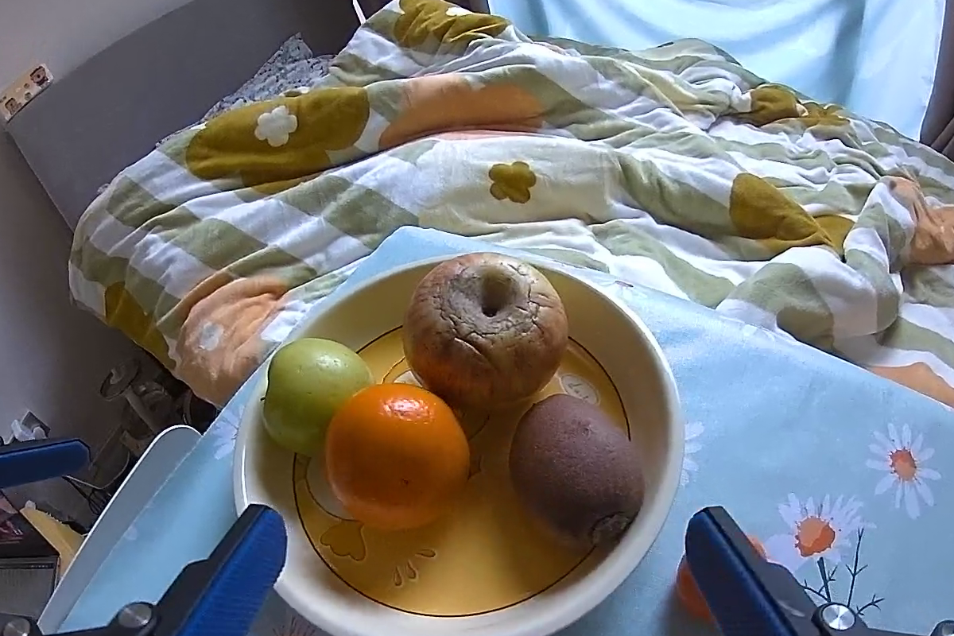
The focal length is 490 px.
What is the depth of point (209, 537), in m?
0.22
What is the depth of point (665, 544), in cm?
19.0
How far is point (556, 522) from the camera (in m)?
0.17
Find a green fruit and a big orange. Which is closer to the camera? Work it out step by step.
Green fruit: at (314, 375), depth: about 20.3 cm
Big orange: at (398, 458), depth: about 17.3 cm
Depths: 17.3 < 20.3
Answer: big orange
